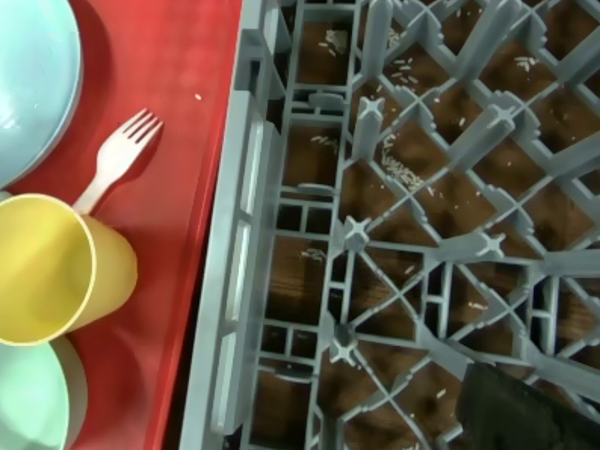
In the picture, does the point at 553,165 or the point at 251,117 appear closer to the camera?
the point at 251,117

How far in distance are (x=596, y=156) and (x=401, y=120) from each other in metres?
0.094

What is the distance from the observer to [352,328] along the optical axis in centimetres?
28.0

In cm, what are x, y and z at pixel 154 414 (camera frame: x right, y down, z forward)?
(-8.9, 11.6, 29.3)

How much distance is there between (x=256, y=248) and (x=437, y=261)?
10.3 centimetres

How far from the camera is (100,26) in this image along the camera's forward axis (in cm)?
33.0

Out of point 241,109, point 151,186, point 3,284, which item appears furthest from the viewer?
point 151,186

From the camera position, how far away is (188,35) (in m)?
0.323

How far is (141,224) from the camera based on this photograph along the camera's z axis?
1.023 ft

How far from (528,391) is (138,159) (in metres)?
0.281

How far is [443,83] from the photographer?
0.294 meters

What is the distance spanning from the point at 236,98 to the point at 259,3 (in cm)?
4.6

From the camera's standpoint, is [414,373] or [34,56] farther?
[34,56]

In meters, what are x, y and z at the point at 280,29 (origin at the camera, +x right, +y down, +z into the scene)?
(-0.011, -0.106, 0.262)

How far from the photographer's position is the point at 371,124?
25.9 cm

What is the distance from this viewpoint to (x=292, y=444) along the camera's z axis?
0.286 m

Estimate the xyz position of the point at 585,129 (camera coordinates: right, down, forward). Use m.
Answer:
(0.153, -0.053, 0.289)

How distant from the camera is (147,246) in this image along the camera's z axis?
310 millimetres

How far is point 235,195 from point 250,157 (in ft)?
0.111

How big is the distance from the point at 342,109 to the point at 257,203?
91 millimetres

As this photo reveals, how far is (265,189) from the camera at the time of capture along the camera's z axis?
0.251 metres

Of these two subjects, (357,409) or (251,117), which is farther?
(357,409)

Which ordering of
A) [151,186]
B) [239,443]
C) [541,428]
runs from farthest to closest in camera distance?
[151,186] → [239,443] → [541,428]
